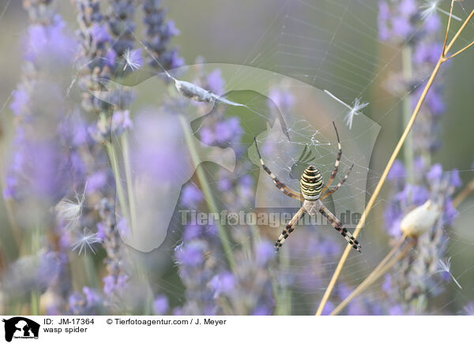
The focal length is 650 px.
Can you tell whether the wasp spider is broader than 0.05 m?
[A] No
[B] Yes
[A]
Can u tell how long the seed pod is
0.014 m
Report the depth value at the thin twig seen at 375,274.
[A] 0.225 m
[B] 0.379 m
[A]
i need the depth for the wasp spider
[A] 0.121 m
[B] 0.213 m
[B]
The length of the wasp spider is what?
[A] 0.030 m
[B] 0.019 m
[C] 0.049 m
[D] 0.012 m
[C]
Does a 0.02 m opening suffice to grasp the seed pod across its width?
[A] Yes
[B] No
[A]
